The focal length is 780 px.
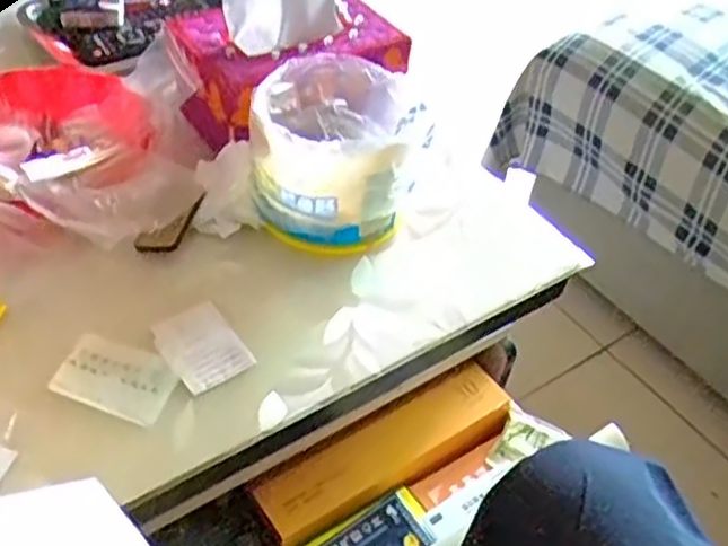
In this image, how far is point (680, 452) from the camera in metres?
1.223

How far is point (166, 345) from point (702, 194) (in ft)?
2.331

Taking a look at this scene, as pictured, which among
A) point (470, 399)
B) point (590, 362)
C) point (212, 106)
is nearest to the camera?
point (212, 106)

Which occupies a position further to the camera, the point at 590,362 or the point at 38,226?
the point at 590,362

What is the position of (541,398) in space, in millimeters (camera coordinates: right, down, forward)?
(321, 228, 1406)

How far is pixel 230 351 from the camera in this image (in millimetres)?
600

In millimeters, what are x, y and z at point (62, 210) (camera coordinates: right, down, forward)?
(-245, -51, 630)

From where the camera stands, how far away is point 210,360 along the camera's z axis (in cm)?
59.1

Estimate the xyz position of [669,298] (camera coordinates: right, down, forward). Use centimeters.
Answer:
(45.2, 3.8, 114.7)

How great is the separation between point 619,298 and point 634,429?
0.735 ft

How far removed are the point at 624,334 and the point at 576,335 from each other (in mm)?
89

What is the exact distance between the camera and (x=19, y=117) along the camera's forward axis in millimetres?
763

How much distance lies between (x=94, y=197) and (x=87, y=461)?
22.8 centimetres

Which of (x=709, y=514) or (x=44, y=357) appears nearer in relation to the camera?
(x=44, y=357)

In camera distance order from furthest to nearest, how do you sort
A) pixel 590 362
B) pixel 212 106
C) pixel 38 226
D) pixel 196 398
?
1. pixel 590 362
2. pixel 212 106
3. pixel 38 226
4. pixel 196 398

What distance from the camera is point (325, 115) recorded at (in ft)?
2.372

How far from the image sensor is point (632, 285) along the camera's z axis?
3.929 ft

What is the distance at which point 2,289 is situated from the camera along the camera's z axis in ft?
2.018

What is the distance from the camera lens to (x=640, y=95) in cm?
103.1

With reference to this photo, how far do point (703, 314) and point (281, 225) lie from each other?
2.329ft

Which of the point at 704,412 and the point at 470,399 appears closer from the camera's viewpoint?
the point at 470,399

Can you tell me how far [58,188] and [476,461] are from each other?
0.462m

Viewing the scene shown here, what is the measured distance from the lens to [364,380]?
0.588 m
